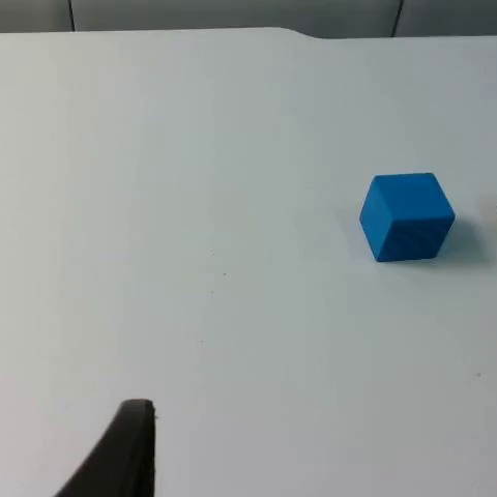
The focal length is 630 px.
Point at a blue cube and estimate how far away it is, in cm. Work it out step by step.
Pixel: (406, 214)
Endpoints: (360, 219), (454, 214)
Span in the image = √((454 - 360)² + (219 - 214)²) = 94 px
Actual span ≈ 7.8 cm
Distance = focal length · actual span / span in the image = 630 · 7.8 / 94 = 52.3 cm
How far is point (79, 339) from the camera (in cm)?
47.2
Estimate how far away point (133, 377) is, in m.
0.450
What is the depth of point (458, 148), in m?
0.616
